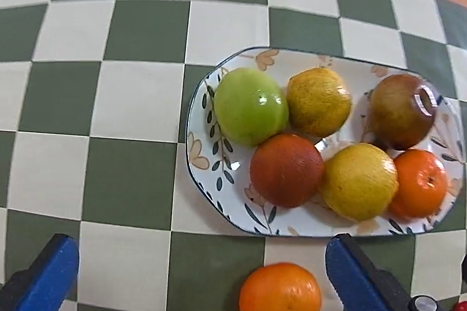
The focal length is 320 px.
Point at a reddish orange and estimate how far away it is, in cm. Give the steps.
Location: (287, 167)
Endpoints: (261, 144), (312, 195)
Span in pixels = √((312 − 261)² + (195 − 144)²) = 72 px
Actual span ≈ 5.2 cm
Distance from the camera = focal length × actual span ÷ span in pixels = 320 × 5.2 ÷ 72 = 23.1 cm
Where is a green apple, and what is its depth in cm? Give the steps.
Location: (249, 103)
Endpoints: (228, 72), (268, 137)
Span in pixels = √((268 − 228)² + (137 − 72)²) = 76 px
Actual span ≈ 5.6 cm
Distance from the camera = focal length × actual span ÷ span in pixels = 320 × 5.6 ÷ 76 = 23.6 cm
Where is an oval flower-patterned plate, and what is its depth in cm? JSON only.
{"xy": [219, 163], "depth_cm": 26.0}
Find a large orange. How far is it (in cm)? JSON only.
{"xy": [281, 296], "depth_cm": 20.4}
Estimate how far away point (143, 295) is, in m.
0.25
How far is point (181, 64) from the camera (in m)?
0.29
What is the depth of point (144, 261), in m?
0.25
